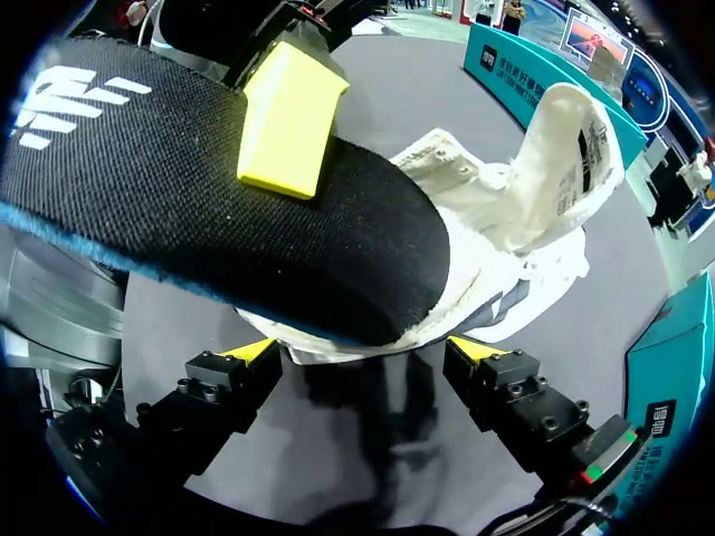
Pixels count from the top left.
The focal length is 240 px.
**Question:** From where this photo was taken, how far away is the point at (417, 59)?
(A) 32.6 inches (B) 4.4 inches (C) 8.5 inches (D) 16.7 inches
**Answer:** (D)

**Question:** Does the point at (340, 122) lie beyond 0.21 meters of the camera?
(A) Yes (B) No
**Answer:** (A)

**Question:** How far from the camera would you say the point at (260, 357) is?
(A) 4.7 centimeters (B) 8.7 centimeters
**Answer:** (B)

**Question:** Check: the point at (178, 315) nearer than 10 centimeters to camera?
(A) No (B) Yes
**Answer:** (A)

